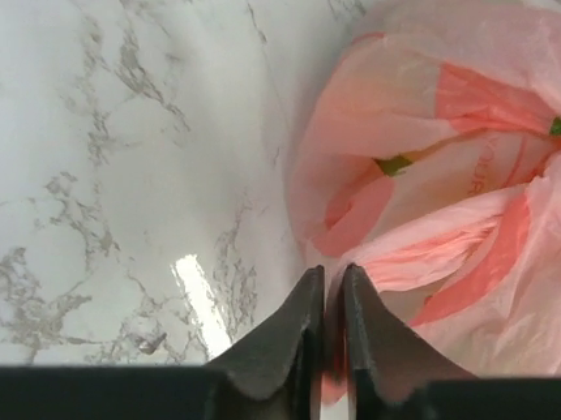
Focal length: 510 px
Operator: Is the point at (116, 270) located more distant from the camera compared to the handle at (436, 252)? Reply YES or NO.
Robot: YES
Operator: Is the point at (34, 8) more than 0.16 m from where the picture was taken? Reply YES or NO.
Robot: YES
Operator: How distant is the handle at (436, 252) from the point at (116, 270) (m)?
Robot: around 0.148 m
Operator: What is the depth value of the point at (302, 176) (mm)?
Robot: around 285 mm
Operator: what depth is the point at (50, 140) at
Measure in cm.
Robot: around 23.8 cm
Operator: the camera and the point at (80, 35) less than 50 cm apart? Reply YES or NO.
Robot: YES
